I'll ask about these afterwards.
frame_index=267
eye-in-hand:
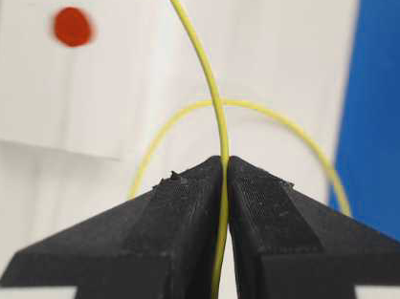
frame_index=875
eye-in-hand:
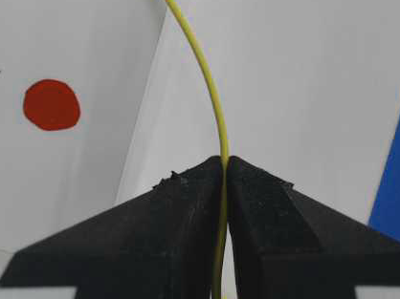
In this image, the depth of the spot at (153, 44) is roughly 0.180 metres.
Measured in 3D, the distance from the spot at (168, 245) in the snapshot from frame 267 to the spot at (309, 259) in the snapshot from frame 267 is 0.018 metres.
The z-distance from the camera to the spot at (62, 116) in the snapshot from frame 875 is 0.181 metres.
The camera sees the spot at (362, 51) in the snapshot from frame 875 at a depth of 0.208 metres.
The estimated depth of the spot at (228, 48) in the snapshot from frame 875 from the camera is 0.204 metres.
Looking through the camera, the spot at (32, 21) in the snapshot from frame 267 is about 0.231 metres away.
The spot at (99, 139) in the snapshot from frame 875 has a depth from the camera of 0.184 metres.
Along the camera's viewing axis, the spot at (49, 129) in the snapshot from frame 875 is 0.182 metres out.
